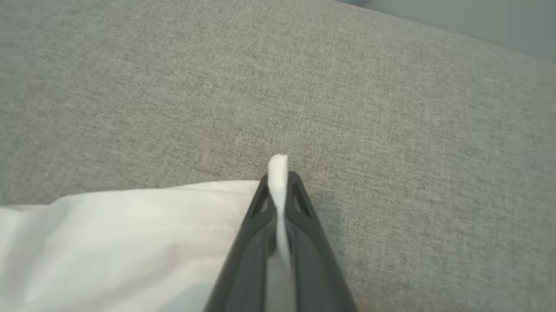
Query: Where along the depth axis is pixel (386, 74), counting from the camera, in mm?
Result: The depth is 117 mm.
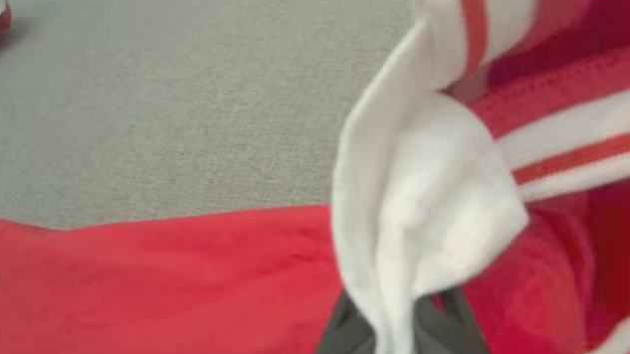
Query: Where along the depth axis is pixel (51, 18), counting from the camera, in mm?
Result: The depth is 490 mm.
